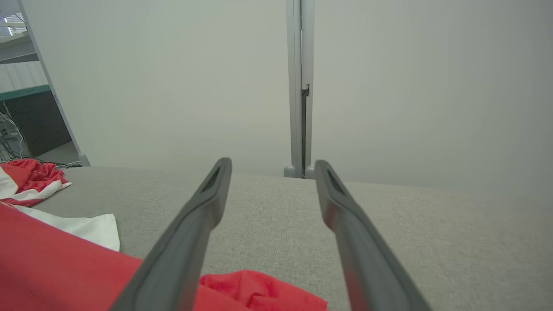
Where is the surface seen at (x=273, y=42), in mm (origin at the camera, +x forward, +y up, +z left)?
(564, 296, 5)

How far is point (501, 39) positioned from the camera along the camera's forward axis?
0.44 meters

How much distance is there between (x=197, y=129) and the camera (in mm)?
734

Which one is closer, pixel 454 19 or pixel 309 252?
pixel 309 252

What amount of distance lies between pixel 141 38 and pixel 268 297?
31.07 inches

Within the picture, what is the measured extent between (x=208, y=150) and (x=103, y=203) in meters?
0.42

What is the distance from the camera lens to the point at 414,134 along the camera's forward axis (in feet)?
1.86

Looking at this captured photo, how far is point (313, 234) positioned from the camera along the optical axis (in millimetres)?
263

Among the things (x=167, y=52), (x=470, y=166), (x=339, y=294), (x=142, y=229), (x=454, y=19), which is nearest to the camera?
(x=339, y=294)

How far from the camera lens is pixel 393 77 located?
526 millimetres

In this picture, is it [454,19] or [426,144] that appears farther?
[426,144]

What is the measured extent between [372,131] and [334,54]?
0.775 feet

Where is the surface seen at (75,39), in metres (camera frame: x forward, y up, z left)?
(0.702, 0.400, 0.698)

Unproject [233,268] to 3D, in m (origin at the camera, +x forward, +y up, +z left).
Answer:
(0.223, -0.123, 0.044)

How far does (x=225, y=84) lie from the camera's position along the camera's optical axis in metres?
0.64

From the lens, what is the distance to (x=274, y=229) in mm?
274

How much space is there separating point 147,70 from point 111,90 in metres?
0.20

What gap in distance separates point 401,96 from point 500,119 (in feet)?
0.81

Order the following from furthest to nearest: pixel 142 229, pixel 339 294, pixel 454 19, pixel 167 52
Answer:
pixel 167 52, pixel 454 19, pixel 142 229, pixel 339 294

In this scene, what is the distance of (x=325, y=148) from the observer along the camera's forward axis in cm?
65.0

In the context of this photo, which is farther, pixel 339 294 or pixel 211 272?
pixel 211 272

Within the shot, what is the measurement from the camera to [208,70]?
2.090ft

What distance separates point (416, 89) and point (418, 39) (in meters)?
0.12
